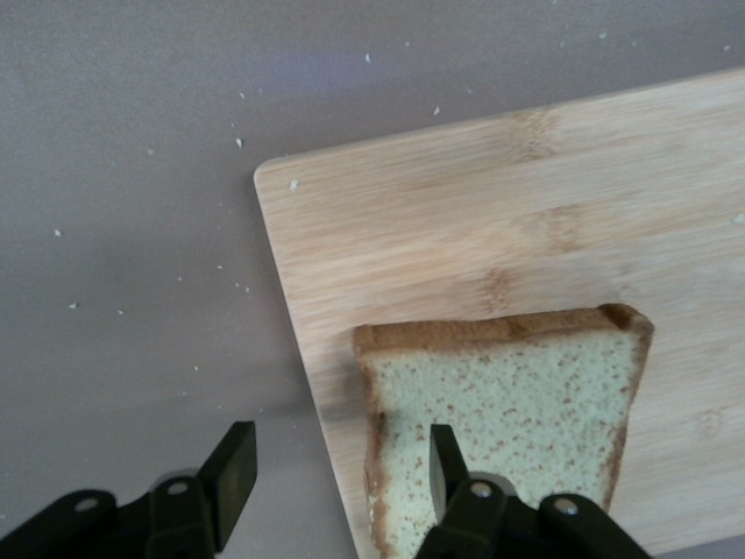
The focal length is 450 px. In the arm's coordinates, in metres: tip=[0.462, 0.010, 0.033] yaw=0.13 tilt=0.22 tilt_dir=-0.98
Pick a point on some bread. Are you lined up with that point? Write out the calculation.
Bread: pixel (533, 390)
Going straight down, the gripper lands at: (342, 404)
Error right in the image ~ 0.074 m
Error up in the image ~ 0.011 m
Image right, in the arm's axes = (cos(yaw), sin(yaw)) = (cos(0.13), sin(0.13)) = (0.992, 0.130)
Image up, in the arm's axes = (-sin(yaw), cos(yaw)) = (-0.130, 0.992)
Move = error right * image right + error up * image up = 0.074 * (0.992, 0.130) + 0.011 * (-0.130, 0.992) = (0.072, 0.021) m
New position = tip + move = (0.462, 0.010) + (0.072, 0.021) = (0.534, 0.031) m
Length of the move = sqrt(0.072**2 + 0.021**2) = 0.075 m
Lined up (within 0.02 m)? 0.075 >= 0.02, so no
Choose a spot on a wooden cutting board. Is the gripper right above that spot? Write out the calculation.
Wooden cutting board: pixel (590, 203)
Going straight down, the gripper lands at: (342, 404)
Error right in the image ~ 0.096 m
Error up in the image ~ 0.082 m
Image right, in the arm's axes = (cos(yaw), sin(yaw)) = (cos(0.13), sin(0.13)) = (0.992, 0.130)
Image up, in the arm's axes = (-sin(yaw), cos(yaw)) = (-0.130, 0.992)
Move = error right * image right + error up * image up = 0.096 * (0.992, 0.130) + 0.082 * (-0.130, 0.992) = (0.085, 0.094) m
New position = tip + move = (0.462, 0.010) + (0.085, 0.094) = (0.547, 0.104) m
Length of the move = sqrt(0.085**2 + 0.094**2) = 0.127 m
Lined up (within 0.02 m)? 0.127 >= 0.02, so no
